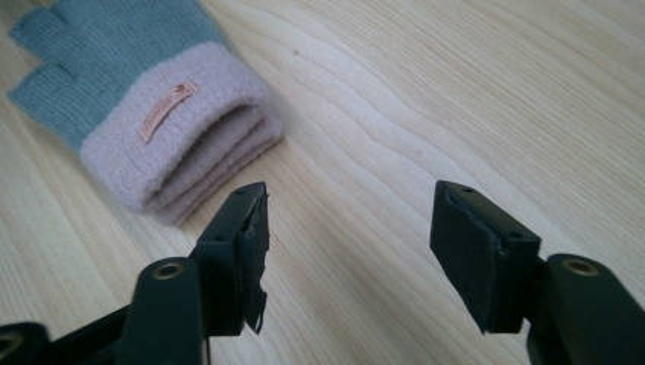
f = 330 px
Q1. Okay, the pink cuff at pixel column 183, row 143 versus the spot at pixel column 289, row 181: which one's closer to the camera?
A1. The pink cuff at pixel column 183, row 143.

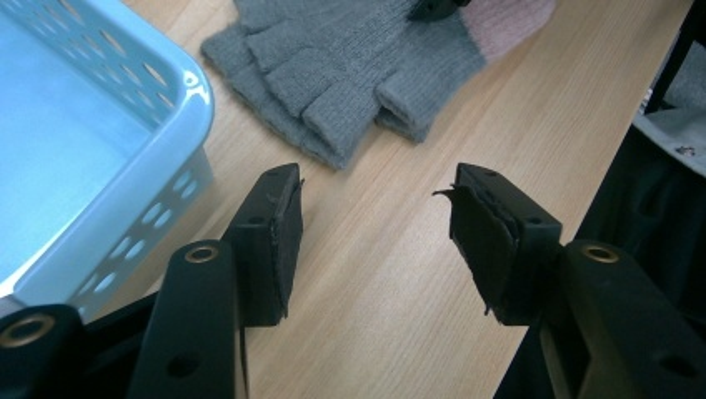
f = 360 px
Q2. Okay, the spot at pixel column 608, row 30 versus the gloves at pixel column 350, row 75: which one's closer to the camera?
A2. The gloves at pixel column 350, row 75.

